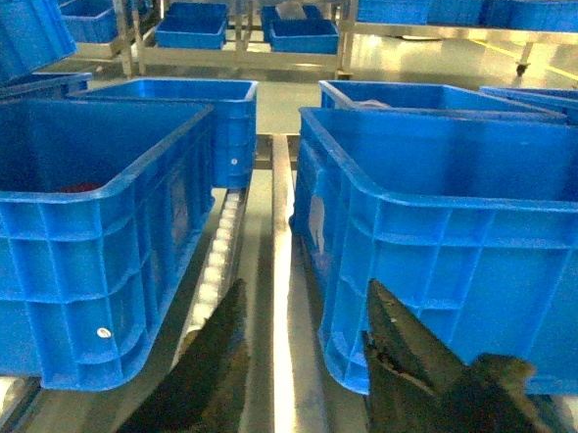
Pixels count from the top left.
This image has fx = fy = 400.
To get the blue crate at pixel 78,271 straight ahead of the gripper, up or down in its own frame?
down

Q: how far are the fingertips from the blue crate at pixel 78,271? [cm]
21.6 cm

